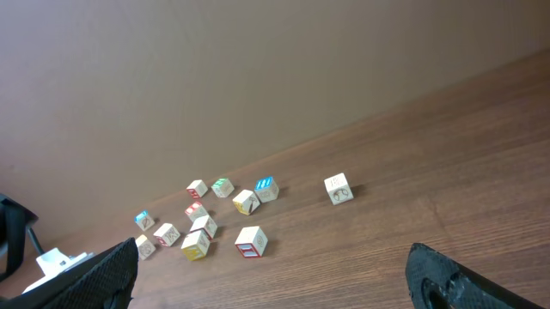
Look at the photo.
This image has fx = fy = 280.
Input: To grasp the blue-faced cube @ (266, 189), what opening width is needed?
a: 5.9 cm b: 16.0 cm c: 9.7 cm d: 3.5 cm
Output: d
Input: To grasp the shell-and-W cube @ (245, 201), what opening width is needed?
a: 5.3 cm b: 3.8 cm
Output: b
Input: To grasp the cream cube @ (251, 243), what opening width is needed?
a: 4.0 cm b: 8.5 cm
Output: a
